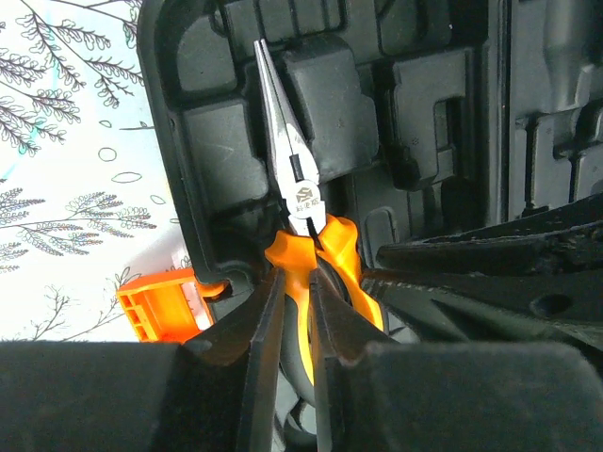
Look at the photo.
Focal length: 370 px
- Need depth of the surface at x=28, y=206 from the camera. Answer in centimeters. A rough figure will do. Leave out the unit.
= 14
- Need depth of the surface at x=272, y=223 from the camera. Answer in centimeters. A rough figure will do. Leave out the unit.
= 16
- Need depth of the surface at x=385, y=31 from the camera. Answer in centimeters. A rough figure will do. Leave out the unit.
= 16
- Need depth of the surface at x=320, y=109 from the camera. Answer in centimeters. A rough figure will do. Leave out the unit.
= 14
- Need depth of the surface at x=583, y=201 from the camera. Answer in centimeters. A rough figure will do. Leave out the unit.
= 12
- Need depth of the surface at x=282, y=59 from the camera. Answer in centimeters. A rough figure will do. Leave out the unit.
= 13
